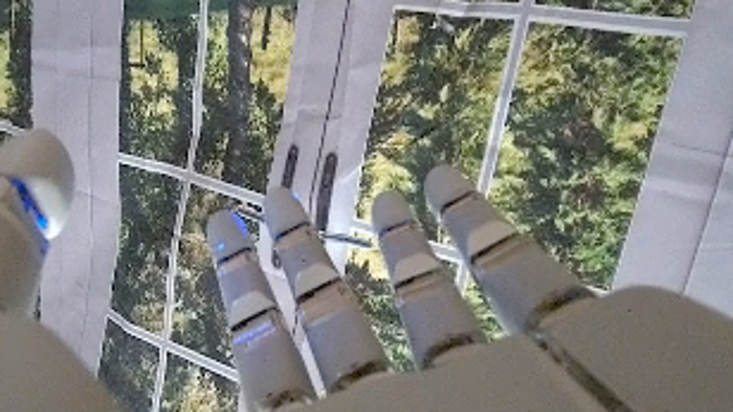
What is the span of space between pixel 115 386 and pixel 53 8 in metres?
0.462

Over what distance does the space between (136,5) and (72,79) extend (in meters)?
0.135

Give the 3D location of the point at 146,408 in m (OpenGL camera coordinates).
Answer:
(-0.290, -0.244, -0.647)

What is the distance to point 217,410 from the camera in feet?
1.993

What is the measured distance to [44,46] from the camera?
65.6cm

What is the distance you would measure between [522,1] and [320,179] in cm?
23.0

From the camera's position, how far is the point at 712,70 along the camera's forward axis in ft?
1.445

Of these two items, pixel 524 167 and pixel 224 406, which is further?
pixel 224 406

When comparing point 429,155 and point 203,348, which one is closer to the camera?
point 429,155

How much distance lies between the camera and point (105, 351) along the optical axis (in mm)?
675

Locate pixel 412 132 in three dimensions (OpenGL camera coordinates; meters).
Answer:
(0.039, 0.062, -0.508)

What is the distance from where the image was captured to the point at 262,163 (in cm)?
56.6

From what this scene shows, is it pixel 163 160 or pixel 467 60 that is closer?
pixel 467 60

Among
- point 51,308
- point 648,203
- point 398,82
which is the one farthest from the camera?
point 51,308

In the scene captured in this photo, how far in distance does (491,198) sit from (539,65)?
10.8cm

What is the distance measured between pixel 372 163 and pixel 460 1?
151 mm

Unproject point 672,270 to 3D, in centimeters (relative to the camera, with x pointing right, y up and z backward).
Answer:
(23.7, -4.9, -45.3)

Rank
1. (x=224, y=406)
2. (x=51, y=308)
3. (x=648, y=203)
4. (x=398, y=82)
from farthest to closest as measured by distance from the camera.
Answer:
(x=51, y=308)
(x=224, y=406)
(x=398, y=82)
(x=648, y=203)

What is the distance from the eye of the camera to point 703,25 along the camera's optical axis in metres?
0.441

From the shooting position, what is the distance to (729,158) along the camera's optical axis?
0.441 m

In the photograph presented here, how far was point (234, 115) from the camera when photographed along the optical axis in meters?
0.579

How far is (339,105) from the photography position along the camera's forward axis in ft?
1.741

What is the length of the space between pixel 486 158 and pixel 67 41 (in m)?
0.531
